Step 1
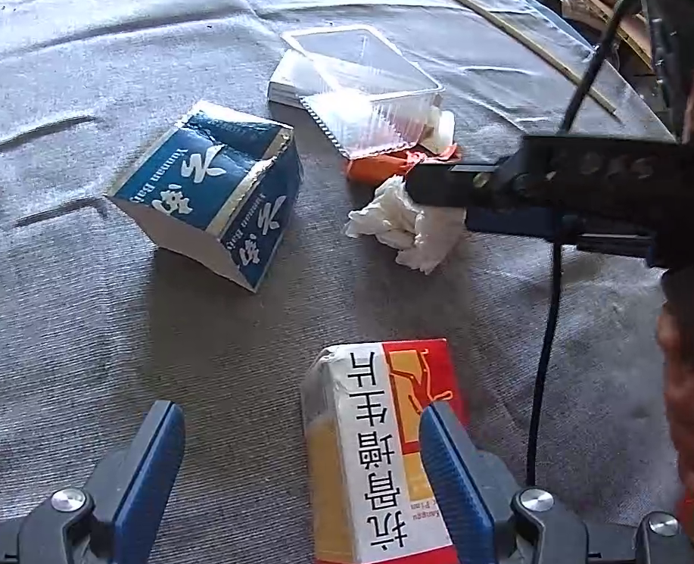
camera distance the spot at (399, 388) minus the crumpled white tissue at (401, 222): -6.8 cm
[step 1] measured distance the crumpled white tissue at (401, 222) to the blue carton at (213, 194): 9.1 cm
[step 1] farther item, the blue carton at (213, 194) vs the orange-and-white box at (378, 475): The blue carton
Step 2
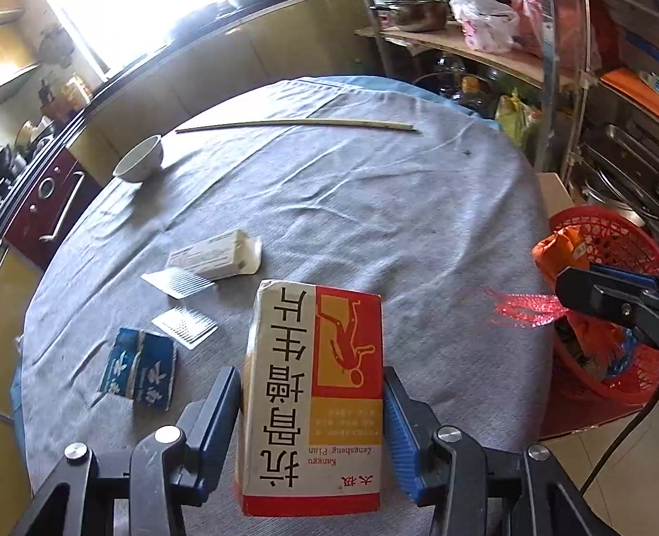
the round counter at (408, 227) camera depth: 29.1 cm
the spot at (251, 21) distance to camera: 112.6 cm
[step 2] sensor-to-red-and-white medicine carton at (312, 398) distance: 9.6 cm
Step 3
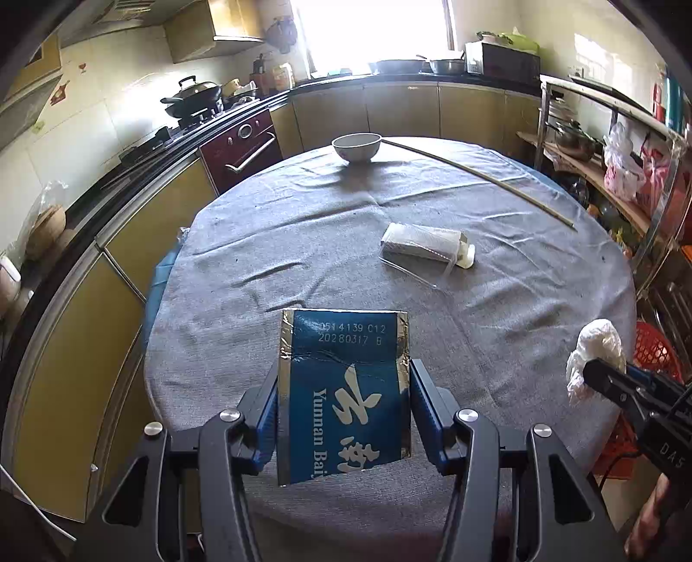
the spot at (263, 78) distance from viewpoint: 139.2 cm
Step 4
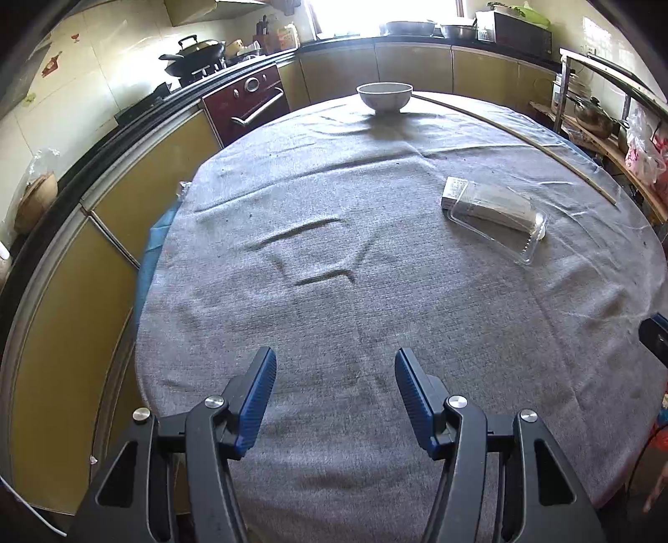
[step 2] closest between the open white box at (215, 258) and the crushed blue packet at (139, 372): The crushed blue packet
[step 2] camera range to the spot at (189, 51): 112.7 cm
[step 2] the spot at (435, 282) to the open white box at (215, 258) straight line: 21.3 cm
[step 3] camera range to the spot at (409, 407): 10.1 cm
